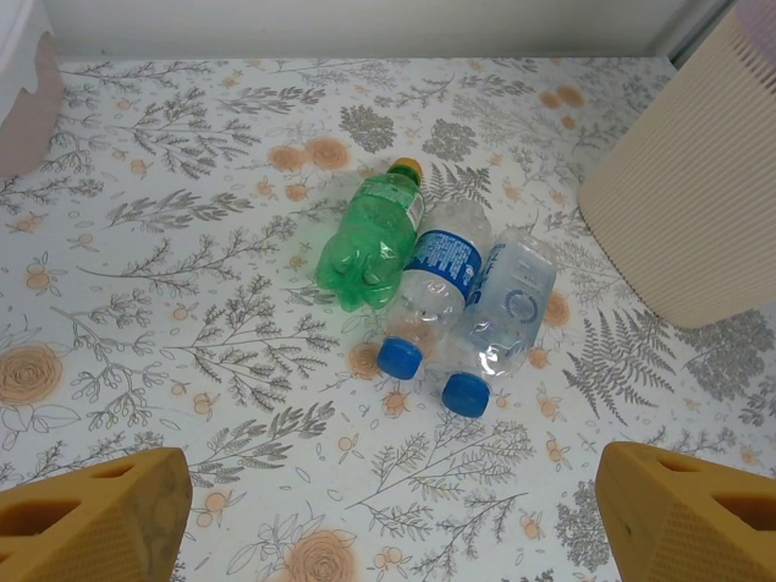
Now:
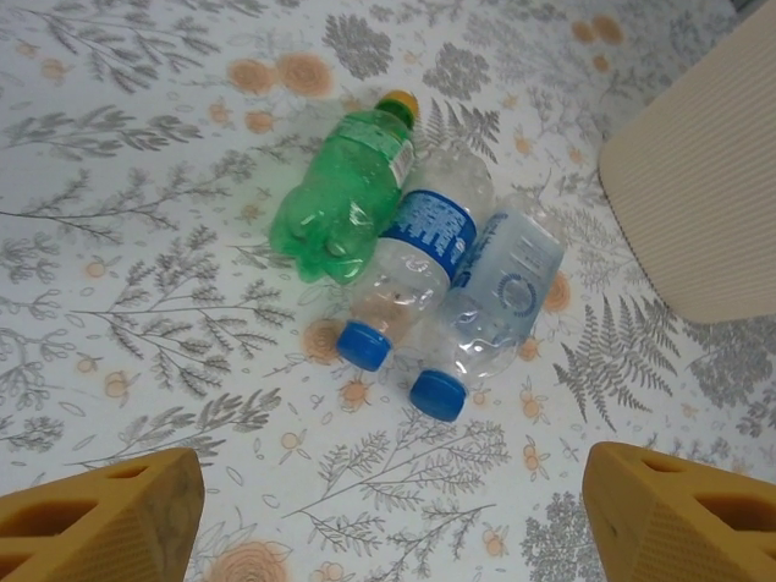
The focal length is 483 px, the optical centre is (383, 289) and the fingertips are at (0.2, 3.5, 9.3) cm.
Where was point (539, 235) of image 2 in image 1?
[534, 258]
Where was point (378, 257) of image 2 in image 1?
[404, 285]
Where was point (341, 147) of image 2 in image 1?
[366, 202]
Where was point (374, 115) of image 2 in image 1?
[388, 177]
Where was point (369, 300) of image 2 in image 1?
[401, 319]
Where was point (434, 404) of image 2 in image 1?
[463, 400]
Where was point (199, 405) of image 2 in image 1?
[269, 417]
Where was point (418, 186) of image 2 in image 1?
[430, 228]
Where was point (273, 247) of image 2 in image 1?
[319, 285]
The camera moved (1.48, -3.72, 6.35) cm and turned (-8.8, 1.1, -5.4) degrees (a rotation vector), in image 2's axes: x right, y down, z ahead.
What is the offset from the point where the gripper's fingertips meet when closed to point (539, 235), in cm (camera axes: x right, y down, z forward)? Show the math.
Match in image 1: (534, 258)
Lens distortion: small
Without the rotation = (534, 258) rotated by (8.8, -1.1, 5.4) degrees = (533, 197)
Disparity in y = 197 - 235 = -38 px
Pixels from centre = 197 - 289 = -92 px
Depth = (focal length × move down - pixels from centre × move ahead) / disparity = (483 × (-3.72) - (-92) × 6.35) / (-38) = (-1796.76 - (-584.2)) / (-38) = -1212.56 / (-38) = 31.9 cm
Right of the camera = (x - centre x) × depth / focal length = (539 - 383) × 31.9 / 483 = 10.3 cm
Down from the camera = (y - centre y) × depth / focal length = (235 - 289) × 31.9 / 483 = -3.6 cm
From the fingertips = (right, down, depth) - fingertips = (10.3, -3.6, 31.9) - (0.2, 3.5, 9.3) = (10.1, -7.1, 22.6) cm
Would the fingertips close on that exact spot? no
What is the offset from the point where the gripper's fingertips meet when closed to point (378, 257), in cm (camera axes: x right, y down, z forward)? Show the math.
Match in image 1: (404, 285)
Lens distortion: small
Without the rotation = (404, 285) rotated by (8.8, -1.1, 5.4) degrees = (399, 212)
Disparity in y = 212 - 257 = -45 px
Pixels from centre = 212 - 289 = -77 px
Depth = (focal length × move down - pixels from centre × move ahead) / disparity = (483 × (-3.72) - (-77) × 6.35) / (-45) = (-1796.76 - (-488.95)) / (-45) = -1307.81 / (-45) = 29.1 cm
Right of the camera = (x - centre x) × depth / focal length = (378 - 383) × 29.1 / 483 = -0.3 cm
Down from the camera = (y - centre y) × depth / focal length = (257 - 289) × 29.1 / 483 = -1.9 cm
From the fingertips = (right, down, depth) - fingertips = (-0.3, -1.9, 29.1) - (0.2, 3.5, 9.3) = (-0.5, -5.4, 19.8) cm
Would the fingertips close on that exact spot? no
